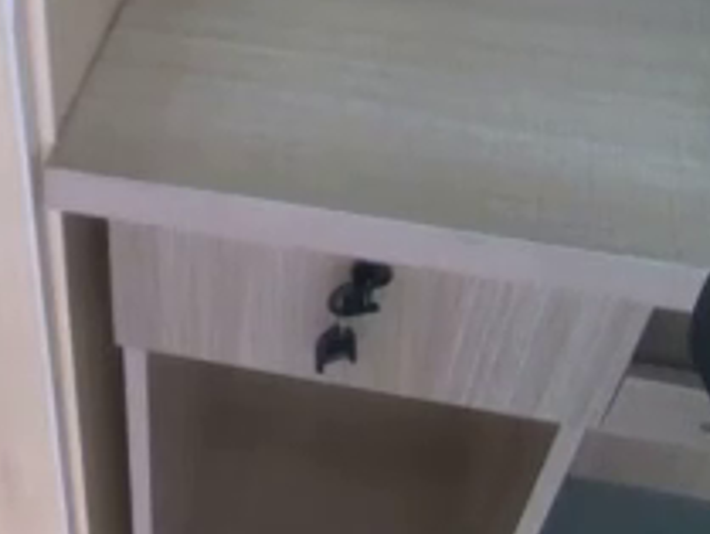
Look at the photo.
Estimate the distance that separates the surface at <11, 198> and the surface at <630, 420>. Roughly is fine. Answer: 367 millimeters
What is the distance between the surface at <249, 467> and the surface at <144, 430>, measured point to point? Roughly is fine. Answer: 381 millimeters
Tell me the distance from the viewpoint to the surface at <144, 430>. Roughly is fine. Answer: 740 millimeters
